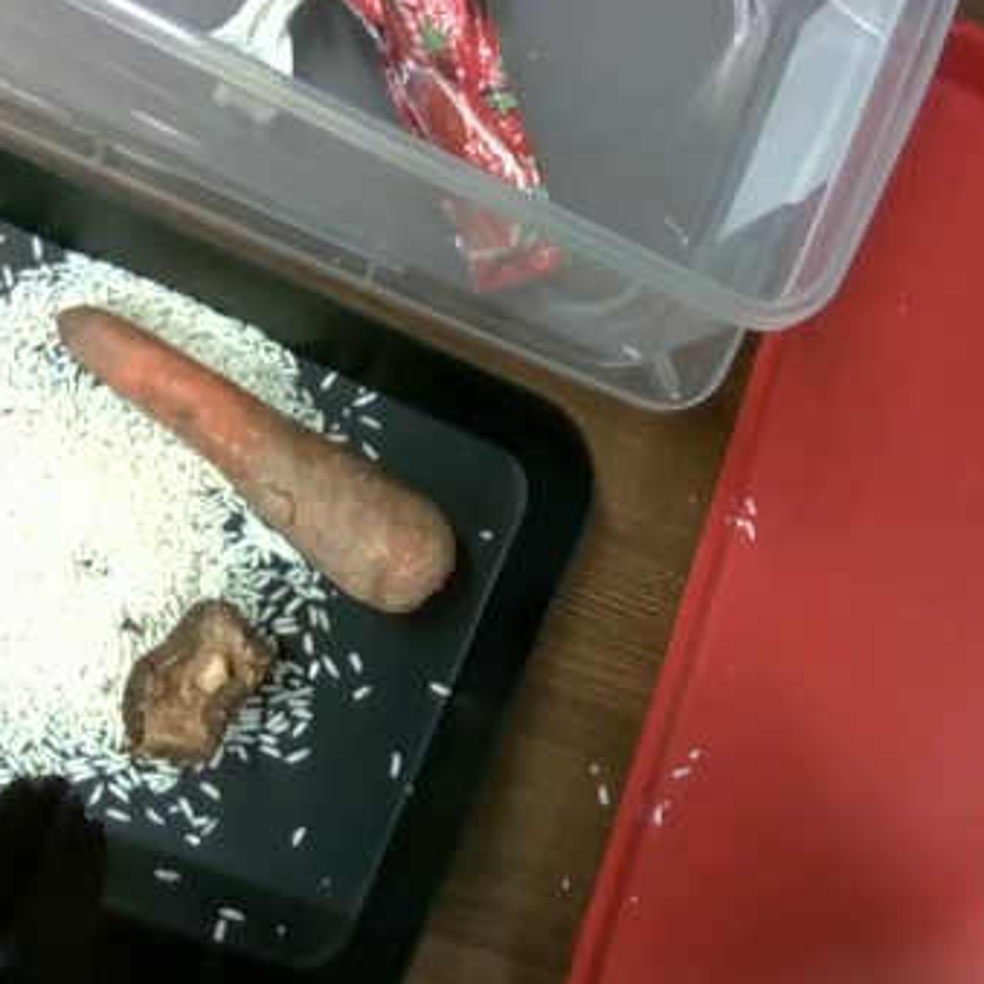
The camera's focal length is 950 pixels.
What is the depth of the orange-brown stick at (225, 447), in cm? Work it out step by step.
Actual size ≈ 12.2 cm
Edge pixels: (72, 354), (442, 579)
Size in the image = √((442 - 72)² + (579 - 354)²) = 433 px
Depth = focal length · actual size / size in the image = 950 · 12.2 / 433 = 26.8 cm
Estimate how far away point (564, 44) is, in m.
0.314
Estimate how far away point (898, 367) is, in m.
0.337
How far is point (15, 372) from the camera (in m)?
0.266
